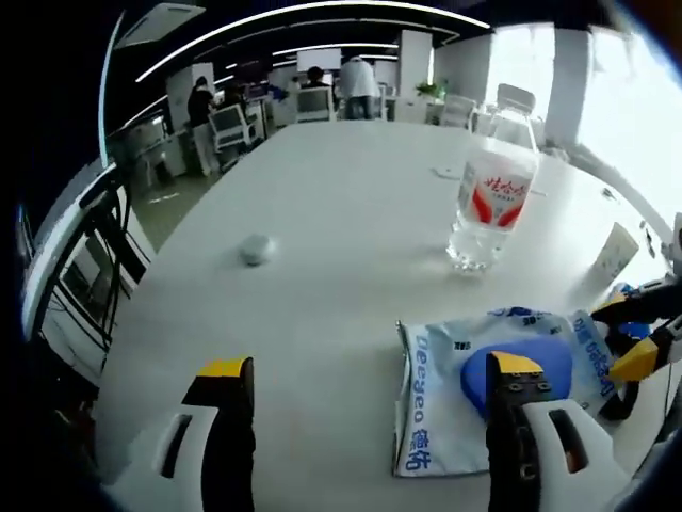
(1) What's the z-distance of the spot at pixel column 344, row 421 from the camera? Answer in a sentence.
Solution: That's 11.7 cm.
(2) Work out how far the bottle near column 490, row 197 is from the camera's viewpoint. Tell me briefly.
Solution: Close to 14.5 cm.
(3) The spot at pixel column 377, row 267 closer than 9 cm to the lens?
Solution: No
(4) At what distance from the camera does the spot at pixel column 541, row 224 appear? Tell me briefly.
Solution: Maybe 28.7 cm.
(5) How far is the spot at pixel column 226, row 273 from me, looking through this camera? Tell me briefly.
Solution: 20.5 cm from the camera.
